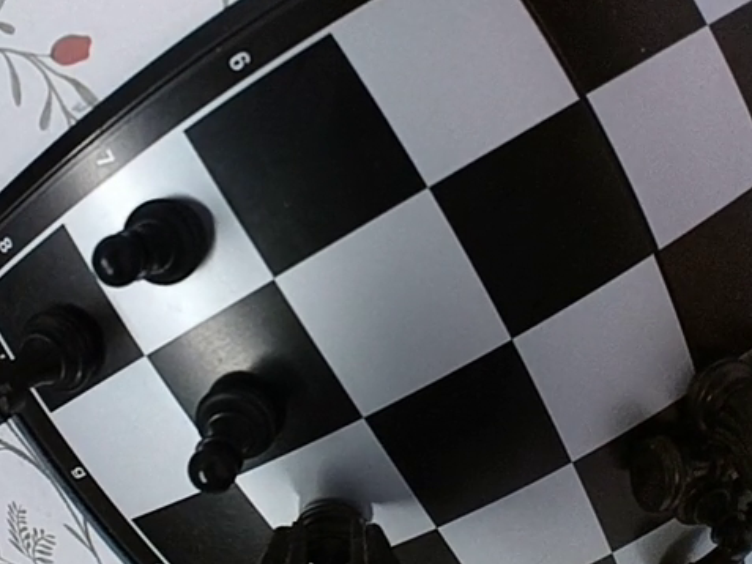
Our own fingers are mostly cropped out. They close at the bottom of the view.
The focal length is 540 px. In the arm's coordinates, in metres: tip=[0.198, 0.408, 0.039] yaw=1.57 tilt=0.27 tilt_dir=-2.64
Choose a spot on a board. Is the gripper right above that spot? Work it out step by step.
Board: pixel (521, 210)
Spot straight below the gripper: (331, 515)
Error right in the picture ≈ 0.034 m
Error up in the picture ≈ 0.062 m
Picture right, in the arm's axes = (cos(yaw), sin(yaw)) = (cos(1.57), sin(1.57)) = (0.001, 1.000)
Picture up, in the arm's axes = (-sin(yaw), cos(yaw)) = (-1.000, 0.001)
Move = error right · picture right + error up · picture up = 0.034 · (0.001, 1.000) + 0.062 · (-1.000, 0.001) = (-0.062, 0.034) m
New position = tip + move = (0.198, 0.408) + (-0.062, 0.034) = (0.136, 0.442) m
Distance to move = √((-0.062)² + 0.034²) = 0.071 m
Lined up (within 0.02 m)? 0.071 ≥ 0.02, so no
